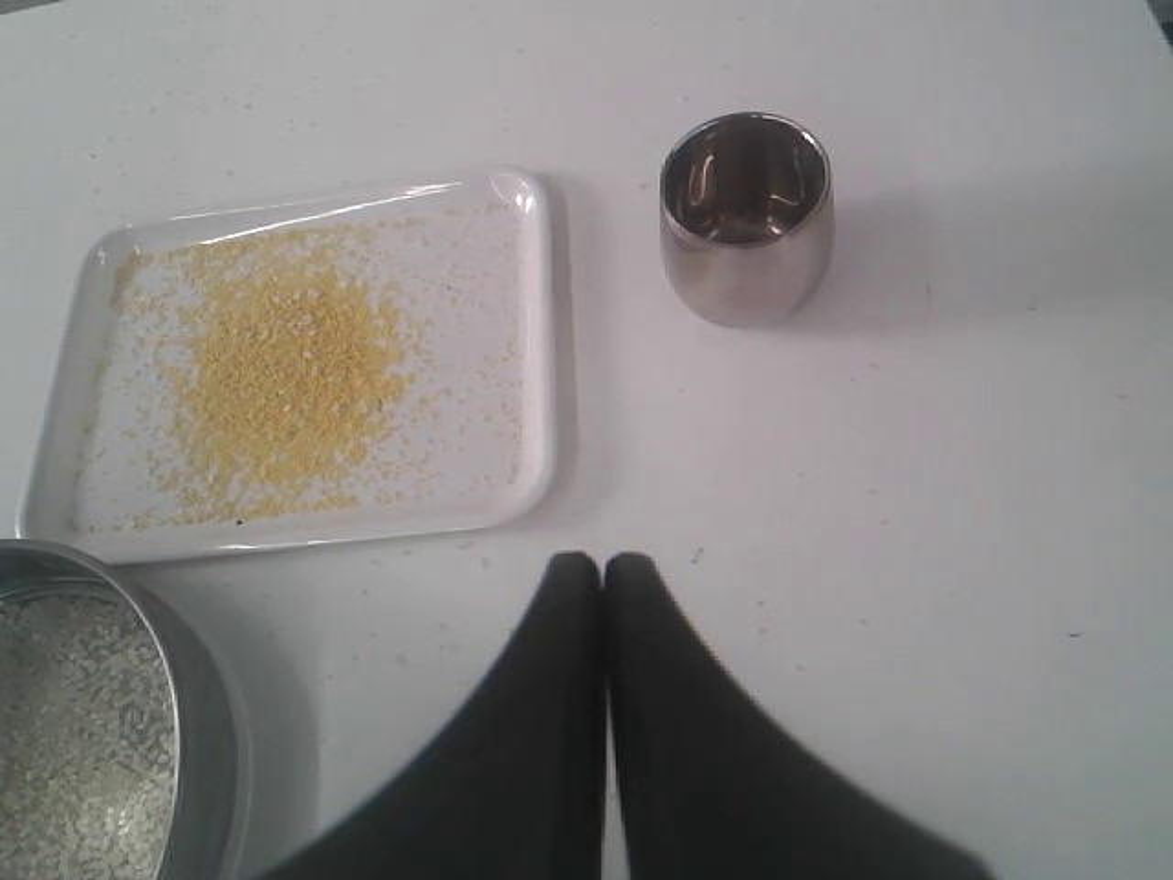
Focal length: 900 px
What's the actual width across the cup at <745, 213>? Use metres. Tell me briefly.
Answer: Just about 0.072 meters.
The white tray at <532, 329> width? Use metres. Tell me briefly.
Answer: 0.267 meters
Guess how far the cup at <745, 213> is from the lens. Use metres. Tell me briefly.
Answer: 0.427 meters.
